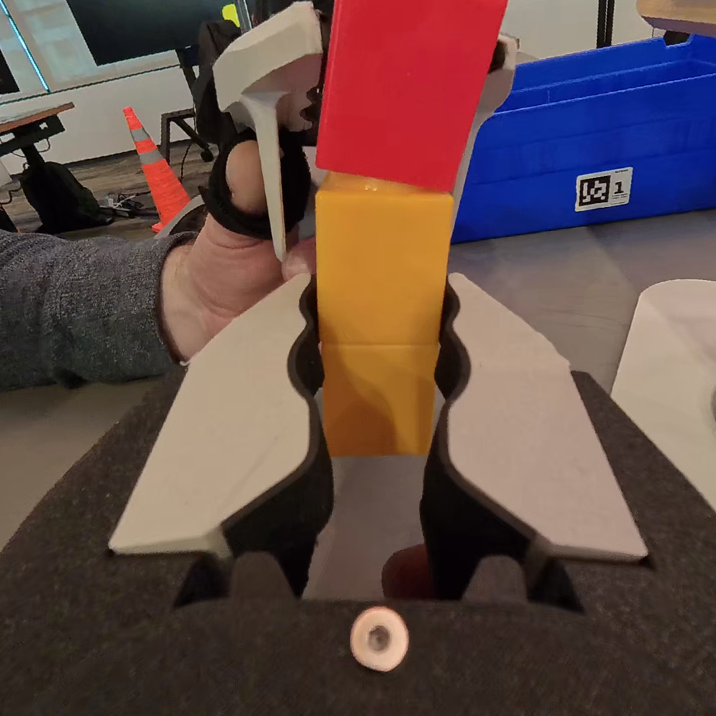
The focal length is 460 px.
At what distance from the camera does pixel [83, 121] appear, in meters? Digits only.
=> 4.889
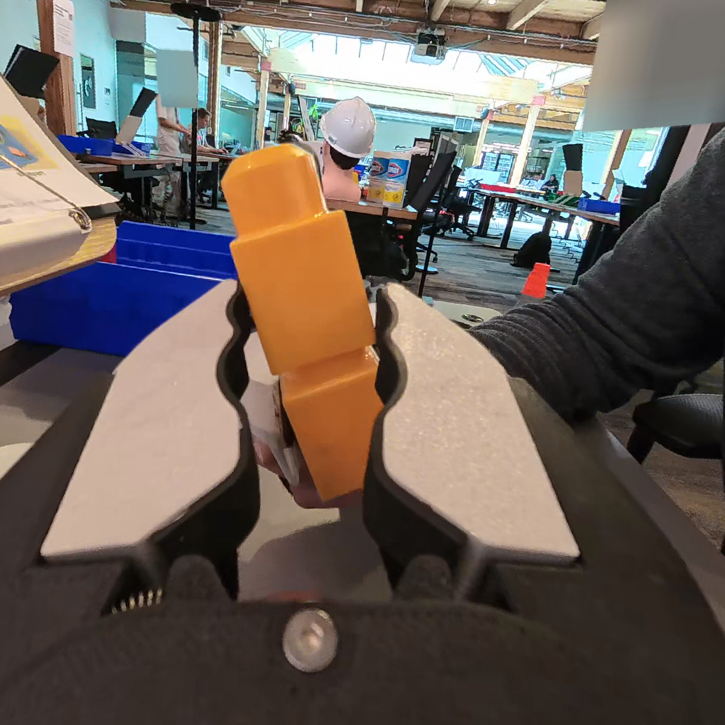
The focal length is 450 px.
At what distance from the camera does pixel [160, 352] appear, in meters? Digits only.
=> 0.093
